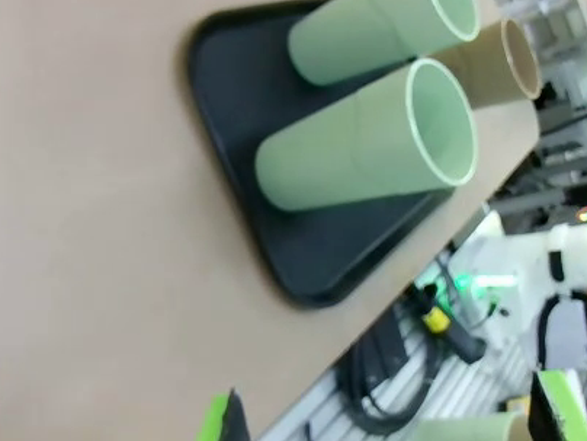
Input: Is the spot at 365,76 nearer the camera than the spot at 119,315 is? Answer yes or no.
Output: No
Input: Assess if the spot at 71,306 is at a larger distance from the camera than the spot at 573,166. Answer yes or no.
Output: No
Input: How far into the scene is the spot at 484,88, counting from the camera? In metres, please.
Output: 0.475 metres
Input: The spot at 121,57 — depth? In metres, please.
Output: 0.354 metres
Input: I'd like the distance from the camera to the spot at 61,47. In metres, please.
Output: 0.322 metres
